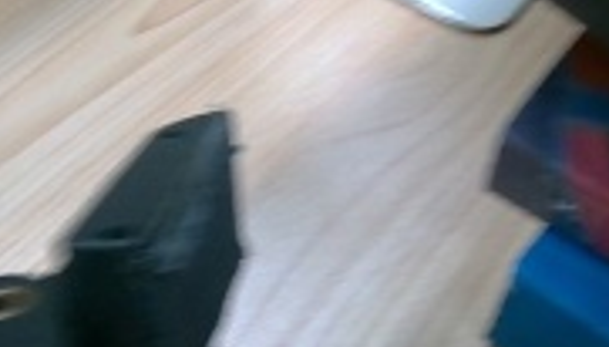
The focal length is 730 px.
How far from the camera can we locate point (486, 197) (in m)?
0.157

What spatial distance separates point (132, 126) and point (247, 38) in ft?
0.121

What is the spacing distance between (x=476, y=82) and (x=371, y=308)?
65 mm

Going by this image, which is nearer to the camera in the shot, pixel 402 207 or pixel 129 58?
pixel 402 207

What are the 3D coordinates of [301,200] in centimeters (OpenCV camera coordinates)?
(0.0, 0.6, 16.0)

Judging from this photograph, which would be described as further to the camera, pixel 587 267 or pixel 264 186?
pixel 264 186

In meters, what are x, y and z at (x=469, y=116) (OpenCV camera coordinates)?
(0.039, -0.013, 0.170)

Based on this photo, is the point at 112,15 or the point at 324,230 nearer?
the point at 324,230

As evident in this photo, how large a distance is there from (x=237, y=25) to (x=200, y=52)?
1.2cm

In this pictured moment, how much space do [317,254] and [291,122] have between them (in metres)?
0.035

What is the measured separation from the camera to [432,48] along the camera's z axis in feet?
0.598

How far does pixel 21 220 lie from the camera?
0.532 ft

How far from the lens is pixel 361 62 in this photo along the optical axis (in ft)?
0.595

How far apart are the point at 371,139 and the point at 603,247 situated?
0.069m

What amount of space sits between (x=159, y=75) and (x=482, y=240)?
8.8 cm

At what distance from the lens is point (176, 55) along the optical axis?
0.186 m

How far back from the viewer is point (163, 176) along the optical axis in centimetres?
8.9

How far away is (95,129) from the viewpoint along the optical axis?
0.573 feet

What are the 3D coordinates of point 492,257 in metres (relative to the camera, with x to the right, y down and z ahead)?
(0.039, 0.017, 0.148)

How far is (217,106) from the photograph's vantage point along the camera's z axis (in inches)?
6.95

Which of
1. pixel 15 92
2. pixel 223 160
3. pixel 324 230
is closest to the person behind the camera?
pixel 223 160

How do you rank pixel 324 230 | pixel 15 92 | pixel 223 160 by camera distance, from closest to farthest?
pixel 223 160, pixel 324 230, pixel 15 92

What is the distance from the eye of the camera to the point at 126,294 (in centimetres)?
7.6
